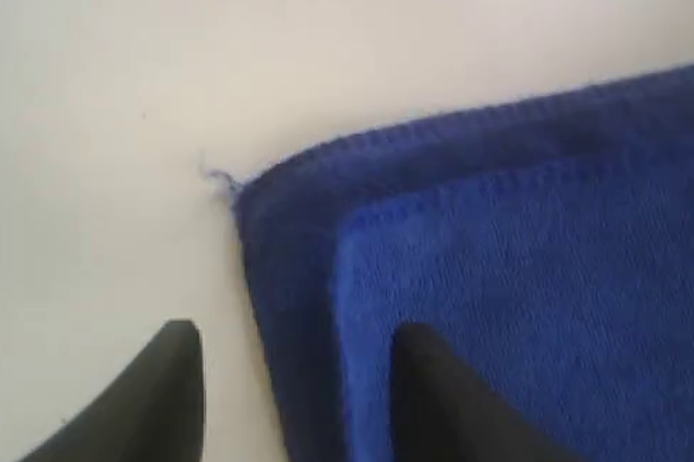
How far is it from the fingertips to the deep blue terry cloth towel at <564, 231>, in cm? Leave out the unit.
10.9
